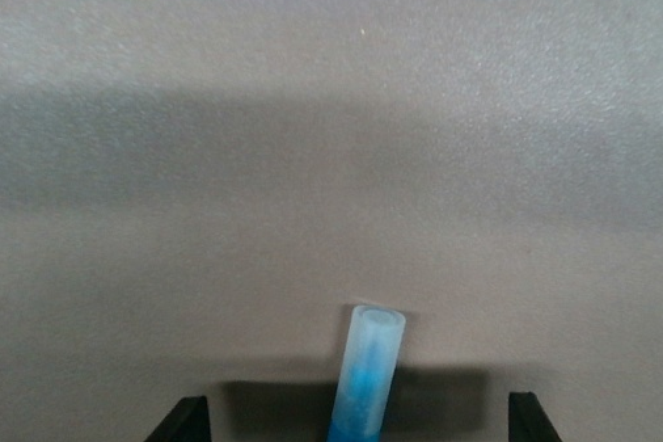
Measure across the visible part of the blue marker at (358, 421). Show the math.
True size ≈ 1.4 cm
Edges: (333, 416), (380, 426)
Size in the image = √((380 − 333)² + (426 − 416)²) = 48 px
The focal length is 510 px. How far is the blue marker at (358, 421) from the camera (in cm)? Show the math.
Depth = focal length × true size / size in the image = 510 × 1.4 / 48 = 14.9 cm
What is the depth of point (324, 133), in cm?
13.8
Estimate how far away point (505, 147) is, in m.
0.141
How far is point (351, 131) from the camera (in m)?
0.138
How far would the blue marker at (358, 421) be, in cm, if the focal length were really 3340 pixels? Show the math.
Depth = focal length × true size / size in the image = 3340 × 1.4 / 48 = 97.4 cm
